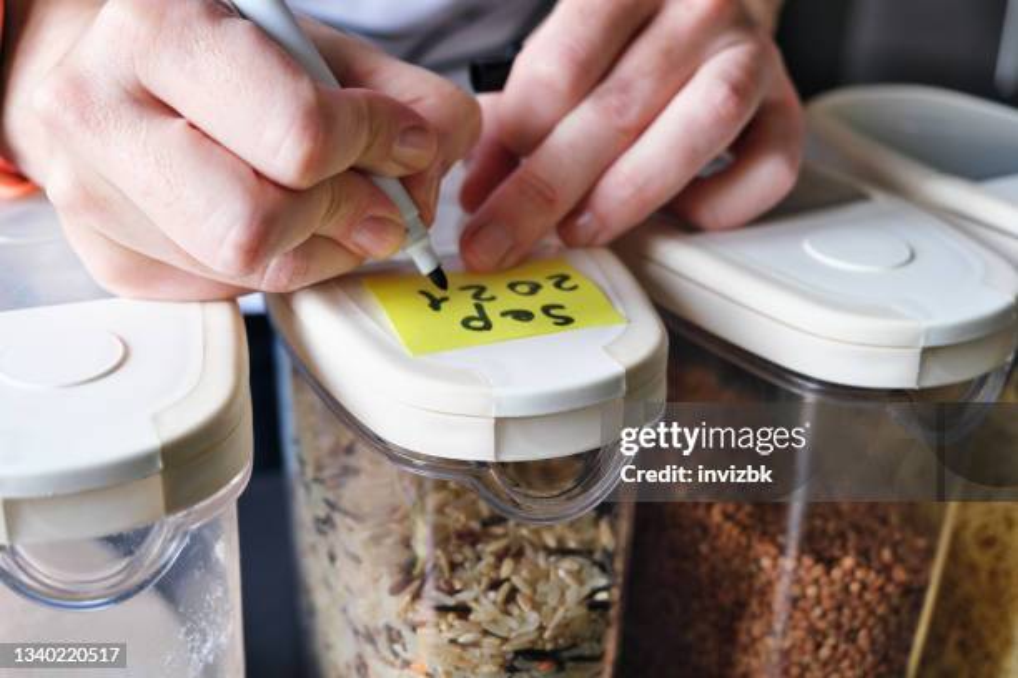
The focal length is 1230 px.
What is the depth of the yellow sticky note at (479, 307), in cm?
55.2
